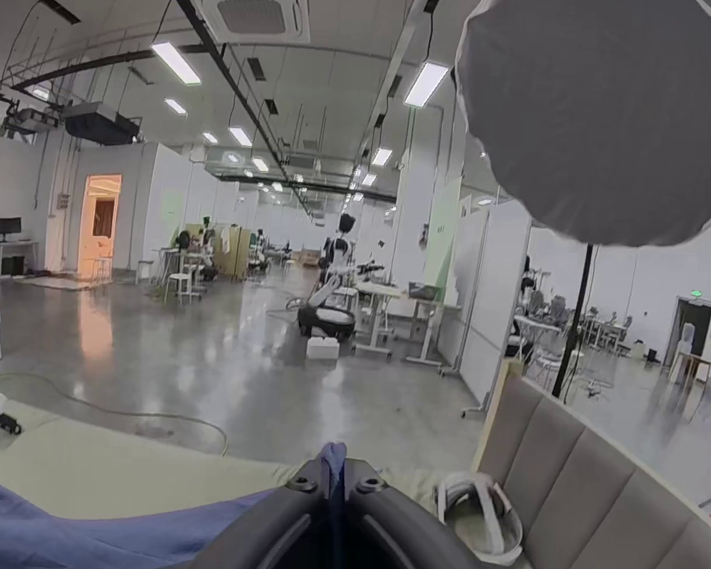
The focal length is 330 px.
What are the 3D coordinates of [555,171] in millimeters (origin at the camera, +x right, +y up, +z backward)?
(539, 318, -770)

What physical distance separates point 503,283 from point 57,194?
26.671 feet

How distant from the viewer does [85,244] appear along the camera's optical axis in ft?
18.21

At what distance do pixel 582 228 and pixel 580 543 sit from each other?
0.80m

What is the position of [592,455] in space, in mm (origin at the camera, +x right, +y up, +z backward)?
(476, -314, -483)

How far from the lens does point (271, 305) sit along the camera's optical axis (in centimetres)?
538.9

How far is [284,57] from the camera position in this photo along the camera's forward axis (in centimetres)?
542.9

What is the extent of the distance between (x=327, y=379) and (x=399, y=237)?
11.664 feet

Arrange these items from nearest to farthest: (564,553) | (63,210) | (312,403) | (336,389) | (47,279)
(564,553) → (312,403) → (336,389) → (47,279) → (63,210)

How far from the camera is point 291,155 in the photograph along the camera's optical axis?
7356 millimetres

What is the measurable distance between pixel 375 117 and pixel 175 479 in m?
6.89

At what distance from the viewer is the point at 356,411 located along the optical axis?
2276mm

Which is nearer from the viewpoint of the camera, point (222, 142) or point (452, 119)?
point (452, 119)

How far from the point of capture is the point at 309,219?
22.433 ft

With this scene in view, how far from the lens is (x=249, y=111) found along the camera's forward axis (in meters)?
5.62

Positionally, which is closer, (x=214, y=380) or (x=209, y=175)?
(x=214, y=380)

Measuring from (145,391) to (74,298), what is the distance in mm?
3615

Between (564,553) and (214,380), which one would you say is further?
(214,380)

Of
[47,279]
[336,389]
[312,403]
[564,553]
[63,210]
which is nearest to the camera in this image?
[564,553]

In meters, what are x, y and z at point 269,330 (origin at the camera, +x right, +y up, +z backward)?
(-1.096, -0.572, -4.075)

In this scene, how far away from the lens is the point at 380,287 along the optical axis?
12.922 feet

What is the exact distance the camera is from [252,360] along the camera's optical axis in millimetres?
2981

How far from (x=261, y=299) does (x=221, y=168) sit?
354.5 centimetres
